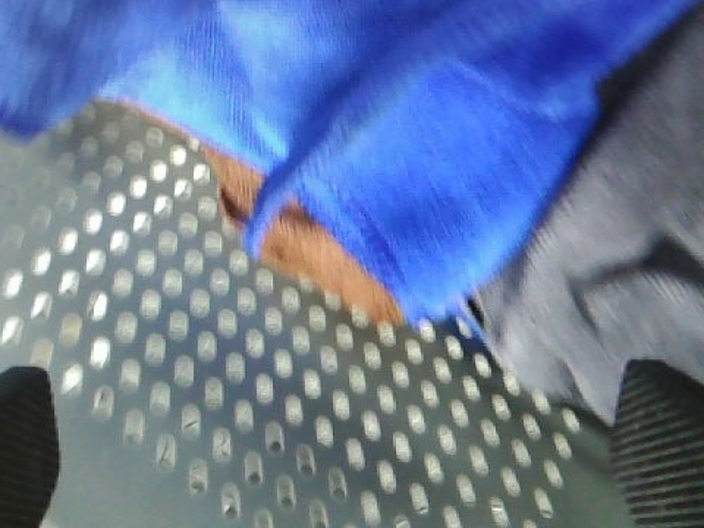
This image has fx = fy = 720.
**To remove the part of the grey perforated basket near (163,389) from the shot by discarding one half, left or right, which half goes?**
left

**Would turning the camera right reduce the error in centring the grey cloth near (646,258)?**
yes

